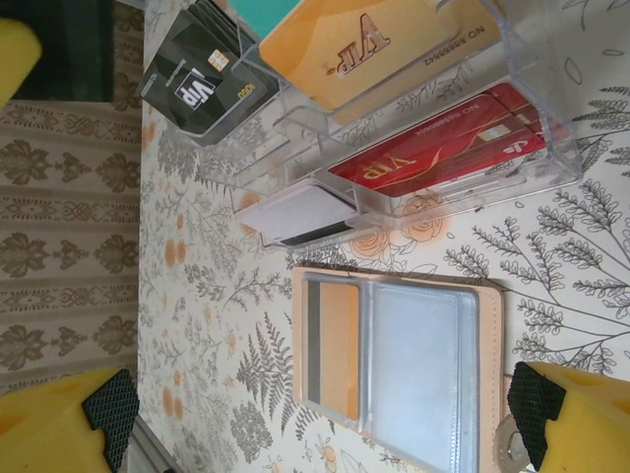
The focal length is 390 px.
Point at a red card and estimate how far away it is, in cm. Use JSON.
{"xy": [477, 135], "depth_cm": 15.7}
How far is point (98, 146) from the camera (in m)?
0.65
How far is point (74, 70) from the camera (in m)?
0.18
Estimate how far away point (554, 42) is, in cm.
16.5
